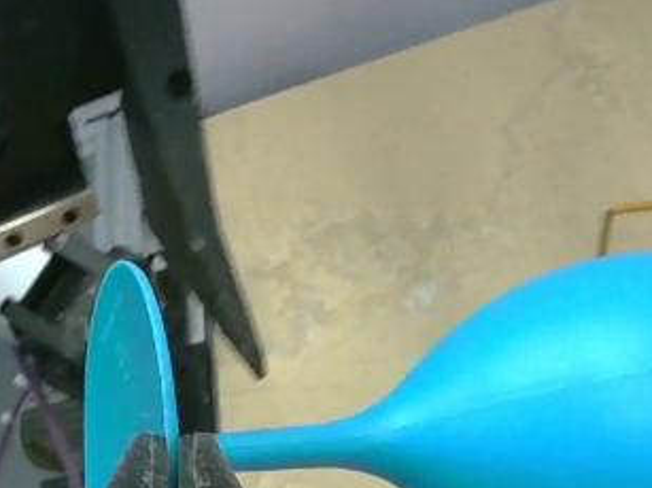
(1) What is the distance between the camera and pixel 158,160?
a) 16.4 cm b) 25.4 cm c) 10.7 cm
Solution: b
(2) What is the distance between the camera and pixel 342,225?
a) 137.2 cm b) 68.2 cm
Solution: b
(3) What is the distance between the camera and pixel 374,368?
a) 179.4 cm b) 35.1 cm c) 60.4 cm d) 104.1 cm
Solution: c
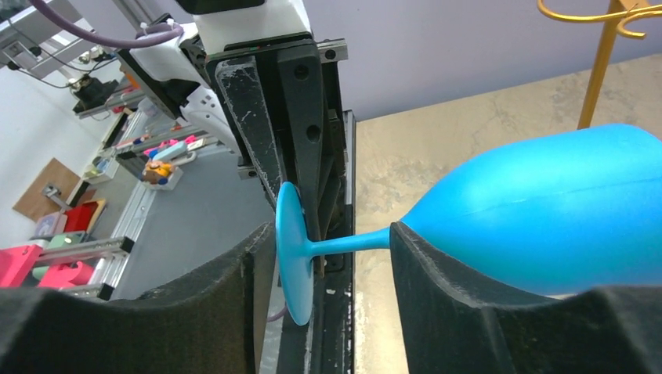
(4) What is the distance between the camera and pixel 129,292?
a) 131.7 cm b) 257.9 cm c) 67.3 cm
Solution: c
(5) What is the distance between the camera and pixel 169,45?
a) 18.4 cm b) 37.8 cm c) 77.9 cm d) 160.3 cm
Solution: b
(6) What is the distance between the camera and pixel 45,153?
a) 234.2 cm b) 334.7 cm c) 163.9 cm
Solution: a
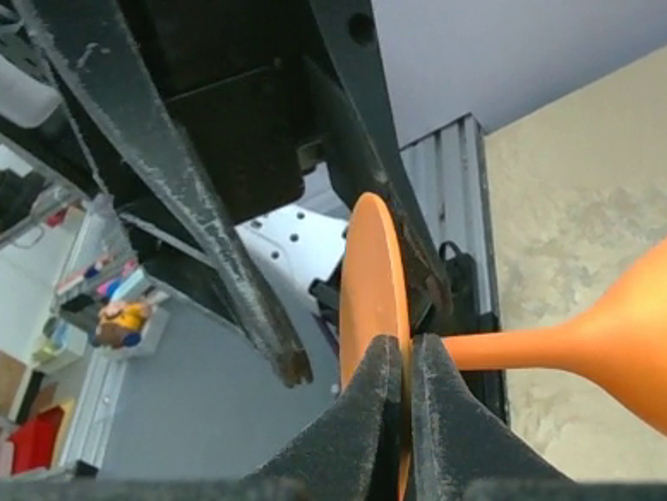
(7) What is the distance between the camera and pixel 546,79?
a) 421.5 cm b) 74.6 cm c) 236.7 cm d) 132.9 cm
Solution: b
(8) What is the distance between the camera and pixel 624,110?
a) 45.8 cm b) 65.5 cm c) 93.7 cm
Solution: b
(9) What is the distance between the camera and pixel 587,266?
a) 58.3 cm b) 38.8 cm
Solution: a
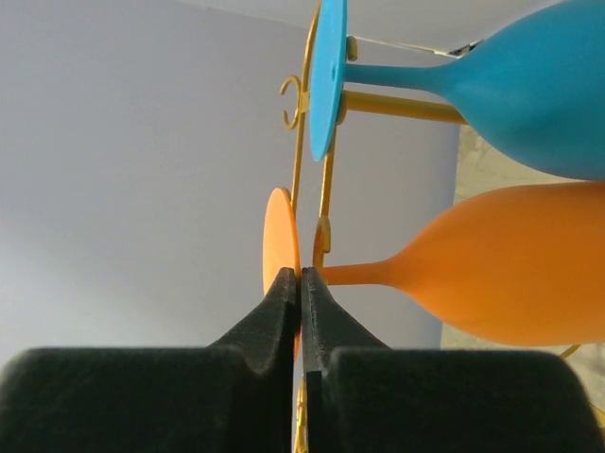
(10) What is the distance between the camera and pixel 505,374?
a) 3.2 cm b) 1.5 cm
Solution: a
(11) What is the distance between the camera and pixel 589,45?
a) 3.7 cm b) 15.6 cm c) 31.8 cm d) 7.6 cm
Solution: b
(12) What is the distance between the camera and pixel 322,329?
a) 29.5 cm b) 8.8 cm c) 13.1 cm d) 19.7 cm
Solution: b
